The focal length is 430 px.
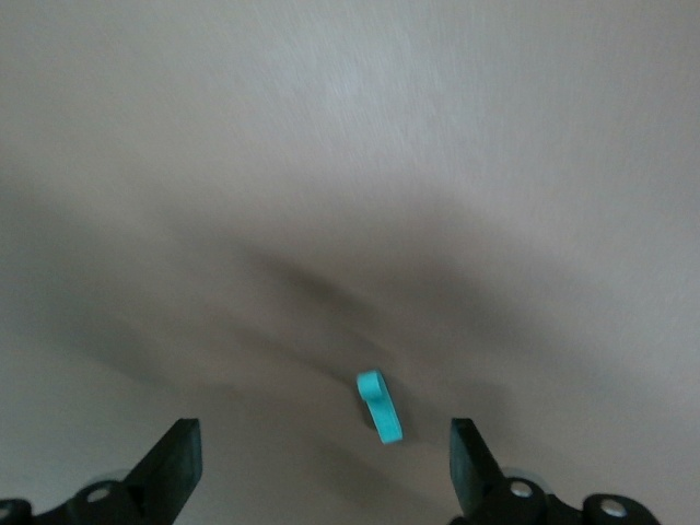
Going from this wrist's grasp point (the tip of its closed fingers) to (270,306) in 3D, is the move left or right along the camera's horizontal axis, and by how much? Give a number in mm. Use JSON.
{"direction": "left", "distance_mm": 23}

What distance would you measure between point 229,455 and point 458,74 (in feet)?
0.602

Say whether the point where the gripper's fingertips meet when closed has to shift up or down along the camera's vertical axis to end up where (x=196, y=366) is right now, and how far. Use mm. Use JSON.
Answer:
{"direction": "up", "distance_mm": 20}

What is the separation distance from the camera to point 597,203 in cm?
15.5

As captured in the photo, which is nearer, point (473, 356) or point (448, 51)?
point (448, 51)

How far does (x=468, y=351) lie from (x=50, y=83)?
192 mm

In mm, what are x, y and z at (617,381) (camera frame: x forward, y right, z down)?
(170, 107, 46)

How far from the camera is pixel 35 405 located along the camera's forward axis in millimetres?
191

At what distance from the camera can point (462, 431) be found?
0.448 ft

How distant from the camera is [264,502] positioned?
7.64 inches

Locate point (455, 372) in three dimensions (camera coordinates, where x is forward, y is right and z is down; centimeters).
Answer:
(17.4, 4.2, 4.3)

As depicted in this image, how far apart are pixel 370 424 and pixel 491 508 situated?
9.0cm

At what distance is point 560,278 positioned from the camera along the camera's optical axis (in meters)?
0.162

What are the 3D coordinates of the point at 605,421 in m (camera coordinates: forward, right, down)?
(0.174, 0.104, 0.064)

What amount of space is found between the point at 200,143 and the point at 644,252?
17.2 cm

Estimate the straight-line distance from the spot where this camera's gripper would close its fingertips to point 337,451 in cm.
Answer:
2.9

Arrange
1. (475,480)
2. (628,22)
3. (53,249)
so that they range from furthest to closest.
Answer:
(53,249) > (628,22) > (475,480)

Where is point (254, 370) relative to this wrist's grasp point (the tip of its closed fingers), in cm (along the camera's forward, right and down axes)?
(1.5, -3.2, -1.9)

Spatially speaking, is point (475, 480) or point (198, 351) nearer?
point (475, 480)

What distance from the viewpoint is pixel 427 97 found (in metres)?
0.151

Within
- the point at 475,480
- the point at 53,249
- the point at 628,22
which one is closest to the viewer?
the point at 475,480

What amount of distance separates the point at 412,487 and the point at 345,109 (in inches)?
6.35

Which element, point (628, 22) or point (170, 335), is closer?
point (628, 22)

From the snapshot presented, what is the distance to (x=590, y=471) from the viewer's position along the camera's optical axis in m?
0.180

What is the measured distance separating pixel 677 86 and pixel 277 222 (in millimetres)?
150

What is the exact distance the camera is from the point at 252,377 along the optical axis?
18.0 cm

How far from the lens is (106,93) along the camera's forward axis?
0.159 m
